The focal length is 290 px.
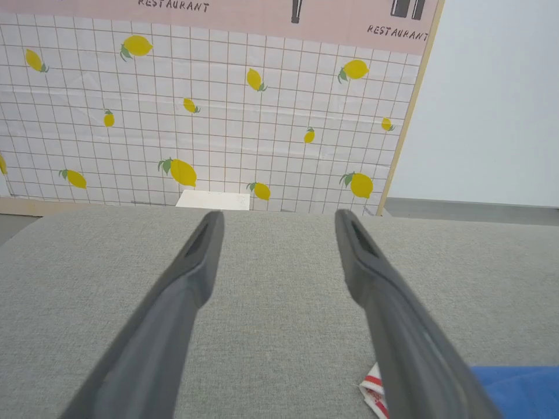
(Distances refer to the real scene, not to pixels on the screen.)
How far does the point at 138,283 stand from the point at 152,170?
62.9 cm

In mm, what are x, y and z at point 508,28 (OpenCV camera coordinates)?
(706, -558, 864)

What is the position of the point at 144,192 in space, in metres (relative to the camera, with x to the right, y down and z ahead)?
(-0.413, -0.053, 0.858)

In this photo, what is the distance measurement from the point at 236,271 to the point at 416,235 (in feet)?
0.843

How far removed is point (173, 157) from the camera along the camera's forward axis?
809mm

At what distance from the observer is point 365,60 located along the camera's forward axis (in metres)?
0.723

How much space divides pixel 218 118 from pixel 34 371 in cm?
67.8

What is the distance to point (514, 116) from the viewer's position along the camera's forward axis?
39.63 inches

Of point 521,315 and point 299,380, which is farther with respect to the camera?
point 521,315

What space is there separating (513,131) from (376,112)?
0.624 meters

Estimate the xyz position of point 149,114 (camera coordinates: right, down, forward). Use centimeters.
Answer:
(-34.8, -25.6, 74.5)

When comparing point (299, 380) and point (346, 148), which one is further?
point (346, 148)

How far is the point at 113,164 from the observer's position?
80.6cm

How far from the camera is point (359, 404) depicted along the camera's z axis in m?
0.197

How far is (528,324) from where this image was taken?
11.04 inches

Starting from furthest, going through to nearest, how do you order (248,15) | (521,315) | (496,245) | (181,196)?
1. (181,196)
2. (248,15)
3. (496,245)
4. (521,315)

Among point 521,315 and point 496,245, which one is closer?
point 521,315

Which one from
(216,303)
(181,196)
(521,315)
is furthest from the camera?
(181,196)

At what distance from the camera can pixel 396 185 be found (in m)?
1.103

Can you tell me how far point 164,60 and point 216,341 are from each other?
0.700 metres

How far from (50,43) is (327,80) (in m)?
0.688

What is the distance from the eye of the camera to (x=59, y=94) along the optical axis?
2.292ft

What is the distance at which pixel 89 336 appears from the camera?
8.71 inches
